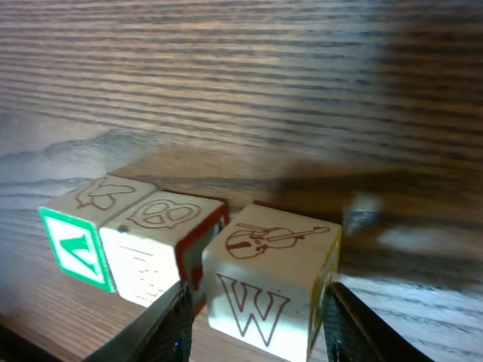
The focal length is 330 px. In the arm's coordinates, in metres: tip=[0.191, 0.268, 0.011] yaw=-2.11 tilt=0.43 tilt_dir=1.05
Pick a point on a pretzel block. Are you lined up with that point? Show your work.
Pretzel block: at (157, 236)
Where the gripper would land: (256, 299)
Error right in the picture ≈ -0.029 m
Error up in the picture ≈ 0.016 m
Picture right, in the arm's axes = (cos(yaw), sin(yaw)) = (cos(-2.11), sin(-2.11)) = (-0.513, -0.858)
Picture up, in the arm's axes = (-sin(yaw), cos(yaw)) = (0.858, -0.513)
Move = error right * picture right + error up * picture up = -0.029 * (-0.513, -0.858) + 0.016 * (0.858, -0.513) = (0.029, 0.017) m
Target = tip + move = (0.191, 0.268) + (0.029, 0.017) = (0.220, 0.285) m
Distance to move = sqrt(0.029^2 + 0.017^2) = 0.034 m
Lined up (within 0.02 m)? 0.034 >= 0.02, so no
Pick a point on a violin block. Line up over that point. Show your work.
Violin block: at (272, 254)
Where the gripper would land: (256, 299)
Error right in the picture ≈ 0.004 m
Error up in the picture ≈ 0.018 m
Picture right, in the arm's axes = (cos(yaw), sin(yaw)) = (cos(-2.11), sin(-2.11)) = (-0.513, -0.858)
Picture up, in the arm's axes = (-sin(yaw), cos(yaw)) = (0.858, -0.513)
Move = error right * picture right + error up * picture up = 0.004 * (-0.513, -0.858) + 0.018 * (0.858, -0.513) = (0.013, -0.013) m
Target = tip + move = (0.191, 0.268) + (0.013, -0.013) = (0.204, 0.255) m
Distance to move = sqrt(0.013^2 + (-0.013)^2) = 0.018 m
Already lined up (within 0.02 m)? 0.018 < 0.02, so yes
